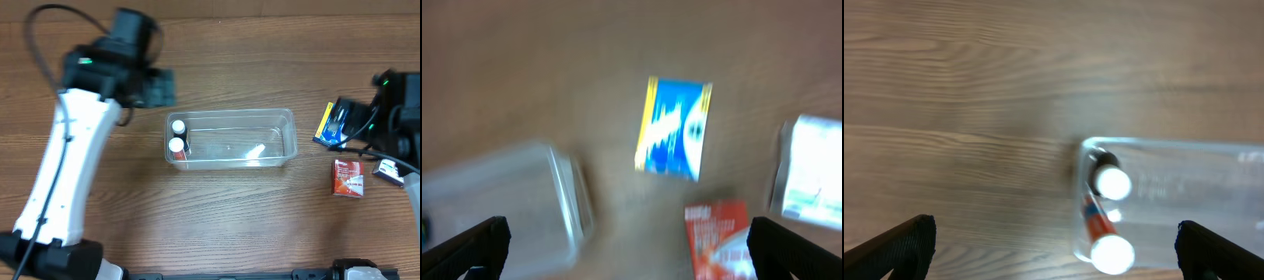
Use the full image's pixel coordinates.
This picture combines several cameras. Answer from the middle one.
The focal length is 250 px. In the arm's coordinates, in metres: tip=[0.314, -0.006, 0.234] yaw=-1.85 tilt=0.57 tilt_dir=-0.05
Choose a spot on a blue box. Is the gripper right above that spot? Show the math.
Blue box: pixel (674, 128)
Going straight down, the gripper lands at: (653, 188)
Offset right in the image ≈ 0.028 m
Offset up in the image ≈ 0.078 m
Image right, in the arm's axes = (cos(yaw), sin(yaw)) = (cos(-1.85), sin(-1.85)) = (-0.276, -0.961)
Image up, in the arm's axes = (-sin(yaw), cos(yaw)) = (0.961, -0.276)
Move = offset right × image right + offset up × image up = 0.028 × (-0.276, -0.961) + 0.078 × (0.961, -0.276) = (0.067, -0.048) m
Target = tip + move = (0.314, -0.006) + (0.067, -0.048) = (0.381, -0.054) m
Length of the move = √(0.067² + (-0.048)²) = 0.082 m
Lined up (within 0.02 m)? 0.082 ≥ 0.02, so no
